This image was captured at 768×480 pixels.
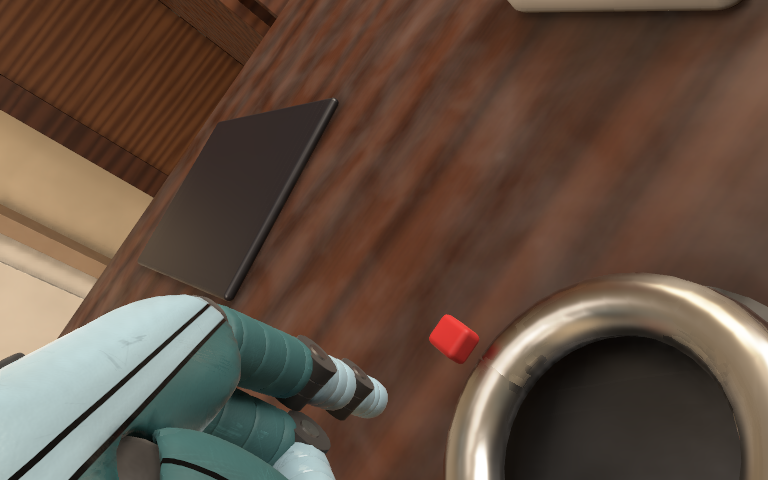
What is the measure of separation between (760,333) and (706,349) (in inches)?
0.46

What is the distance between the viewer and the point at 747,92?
0.710ft

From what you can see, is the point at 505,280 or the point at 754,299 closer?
the point at 754,299

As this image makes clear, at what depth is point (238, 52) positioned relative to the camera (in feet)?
6.939

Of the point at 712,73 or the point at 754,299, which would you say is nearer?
the point at 754,299

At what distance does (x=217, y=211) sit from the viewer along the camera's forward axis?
519 mm

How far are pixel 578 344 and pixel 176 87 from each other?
234.2cm

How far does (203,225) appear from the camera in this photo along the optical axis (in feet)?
1.729

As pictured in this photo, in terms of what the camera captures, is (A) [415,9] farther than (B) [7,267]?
No

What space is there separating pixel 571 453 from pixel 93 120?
2.346 metres

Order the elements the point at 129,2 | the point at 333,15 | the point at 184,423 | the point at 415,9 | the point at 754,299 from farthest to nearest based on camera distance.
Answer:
the point at 129,2 → the point at 333,15 → the point at 415,9 → the point at 754,299 → the point at 184,423

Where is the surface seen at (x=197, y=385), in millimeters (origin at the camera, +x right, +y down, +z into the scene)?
(-29, 22, 95)

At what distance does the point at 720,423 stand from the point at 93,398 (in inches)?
5.67

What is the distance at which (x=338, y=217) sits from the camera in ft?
1.253

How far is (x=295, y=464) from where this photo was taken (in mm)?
136

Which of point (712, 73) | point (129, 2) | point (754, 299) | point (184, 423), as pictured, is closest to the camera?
point (184, 423)

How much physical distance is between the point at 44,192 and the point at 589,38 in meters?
2.402

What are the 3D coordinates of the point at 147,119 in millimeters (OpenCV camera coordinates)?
(-869, -443, 2280)

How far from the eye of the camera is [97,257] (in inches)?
91.94

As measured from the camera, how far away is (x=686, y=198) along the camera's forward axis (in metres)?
0.213

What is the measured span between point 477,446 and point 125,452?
124 millimetres

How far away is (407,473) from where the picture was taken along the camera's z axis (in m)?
0.242

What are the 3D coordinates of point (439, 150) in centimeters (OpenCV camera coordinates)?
(3.0, -4.9, 33.8)
